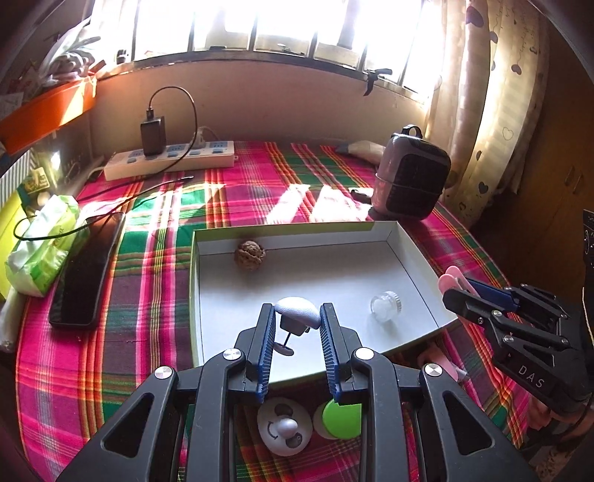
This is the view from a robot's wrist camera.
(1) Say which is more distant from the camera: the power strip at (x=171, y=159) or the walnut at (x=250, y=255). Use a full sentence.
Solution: Seen from the camera, of the power strip at (x=171, y=159) and the walnut at (x=250, y=255) the further one is the power strip.
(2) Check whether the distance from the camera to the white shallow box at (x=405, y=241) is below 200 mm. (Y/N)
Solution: N
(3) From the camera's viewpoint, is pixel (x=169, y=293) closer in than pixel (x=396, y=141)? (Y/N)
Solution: Y
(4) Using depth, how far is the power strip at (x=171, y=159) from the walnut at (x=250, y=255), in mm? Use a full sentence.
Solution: The distance from the power strip at (x=171, y=159) to the walnut at (x=250, y=255) is 260 mm.
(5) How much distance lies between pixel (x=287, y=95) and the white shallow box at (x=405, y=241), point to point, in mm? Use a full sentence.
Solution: The straight-line distance between pixel (x=287, y=95) and the white shallow box at (x=405, y=241) is 425 mm.
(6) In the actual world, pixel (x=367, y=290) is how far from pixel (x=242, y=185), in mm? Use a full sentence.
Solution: The straight-line distance between pixel (x=367, y=290) and pixel (x=242, y=185) is 227 mm.
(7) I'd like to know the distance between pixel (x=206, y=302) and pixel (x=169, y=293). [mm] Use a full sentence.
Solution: The 3D distance between pixel (x=206, y=302) and pixel (x=169, y=293) comes to 40 mm.
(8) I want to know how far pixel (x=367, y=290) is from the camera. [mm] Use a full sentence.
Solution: In this image, the depth of pixel (x=367, y=290) is roughly 231 mm.
